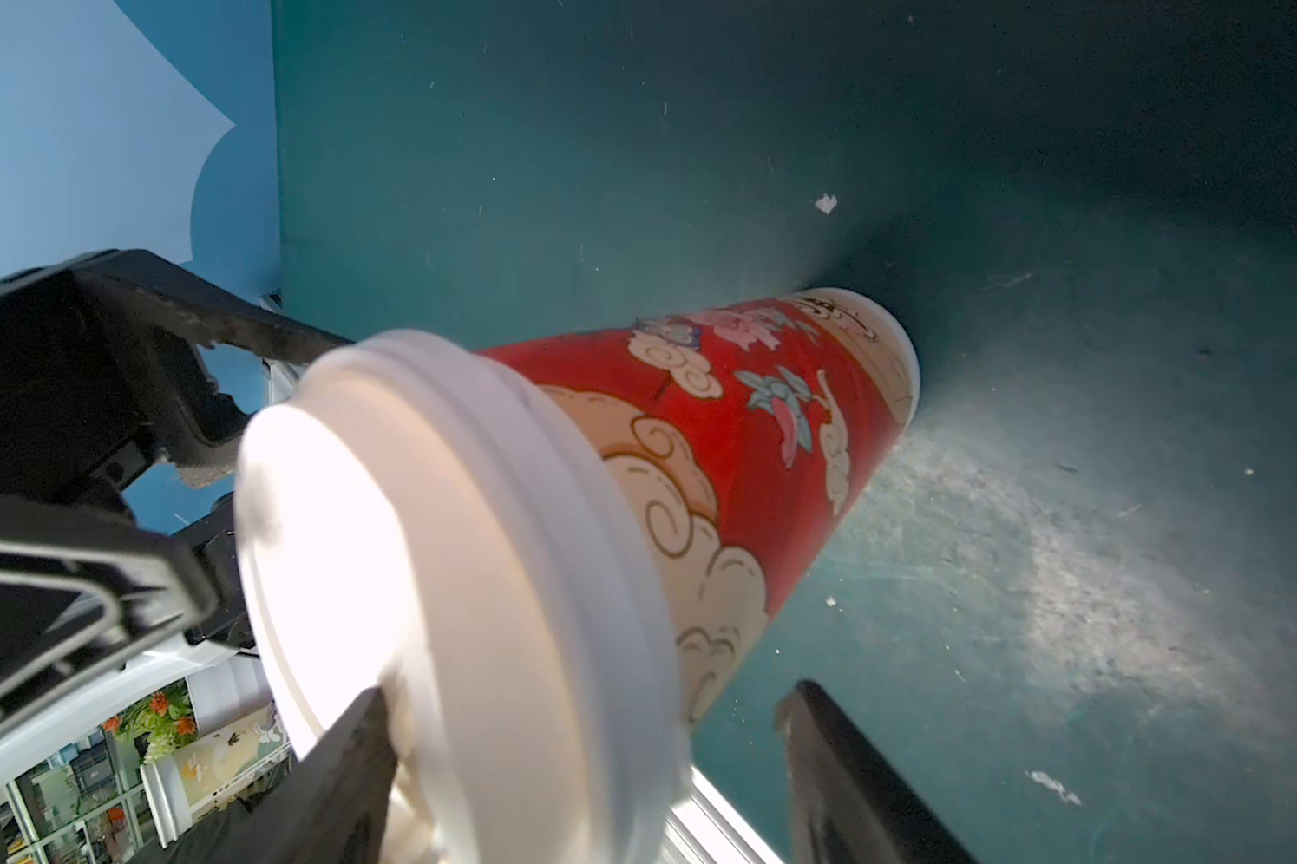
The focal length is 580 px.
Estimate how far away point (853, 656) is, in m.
0.225
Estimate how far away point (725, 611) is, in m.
0.094
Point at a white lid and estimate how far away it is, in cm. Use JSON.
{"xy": [399, 433], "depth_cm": 7.5}
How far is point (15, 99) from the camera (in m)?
0.455
